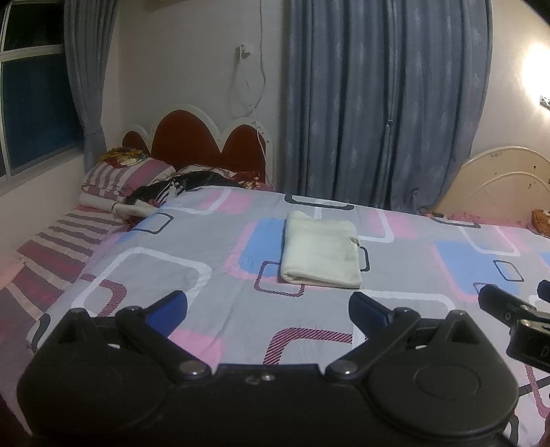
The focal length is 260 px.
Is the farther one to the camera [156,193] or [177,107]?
[177,107]

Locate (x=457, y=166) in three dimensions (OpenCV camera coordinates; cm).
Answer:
(123.9, -44.1, 129.4)

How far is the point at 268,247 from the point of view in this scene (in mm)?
688

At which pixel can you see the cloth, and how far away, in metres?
(321, 251), 0.622 metres

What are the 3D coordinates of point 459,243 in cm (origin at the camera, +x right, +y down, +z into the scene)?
(65.2, 3.4, 69.4)

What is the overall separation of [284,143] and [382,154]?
670 mm

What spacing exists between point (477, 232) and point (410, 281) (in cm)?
52.0

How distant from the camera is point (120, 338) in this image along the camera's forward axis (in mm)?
83

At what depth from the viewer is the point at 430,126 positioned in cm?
127.6

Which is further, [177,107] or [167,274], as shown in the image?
[177,107]

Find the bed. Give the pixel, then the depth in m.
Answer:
[213, 240], 0.691 m

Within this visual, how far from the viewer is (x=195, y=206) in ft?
2.727

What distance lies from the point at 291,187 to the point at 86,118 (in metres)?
1.706

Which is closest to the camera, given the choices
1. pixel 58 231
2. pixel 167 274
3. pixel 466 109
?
pixel 167 274

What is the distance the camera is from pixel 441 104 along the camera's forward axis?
3.937 ft

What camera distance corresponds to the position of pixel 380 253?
0.661m

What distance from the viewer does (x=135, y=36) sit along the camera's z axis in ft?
4.833

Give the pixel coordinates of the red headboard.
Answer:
(202,141)

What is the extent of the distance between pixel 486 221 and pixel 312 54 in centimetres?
171.9

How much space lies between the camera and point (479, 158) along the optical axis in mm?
1287

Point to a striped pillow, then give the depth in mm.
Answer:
(127, 177), 1476 mm
